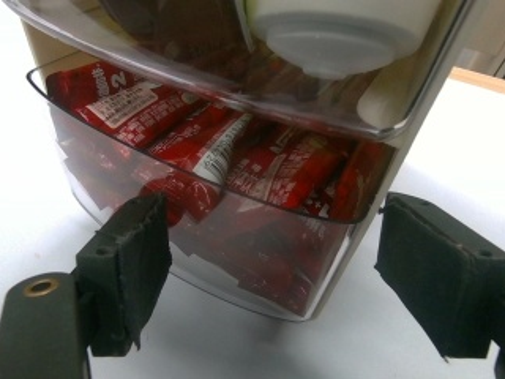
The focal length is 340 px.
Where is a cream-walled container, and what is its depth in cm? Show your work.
Pixel: (341, 37)
Edges: (261, 39), (423, 39)
Apparent size = 423 - 261 = 162 px
True size ≈ 3.1 cm
Distance = focal length * true size / apparent size = 340 * 3.1 / 162 = 6.5 cm
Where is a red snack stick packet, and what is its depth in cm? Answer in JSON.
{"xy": [138, 114], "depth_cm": 13.1}
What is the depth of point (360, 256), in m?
0.174
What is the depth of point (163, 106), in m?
0.132
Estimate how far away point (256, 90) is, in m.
0.076
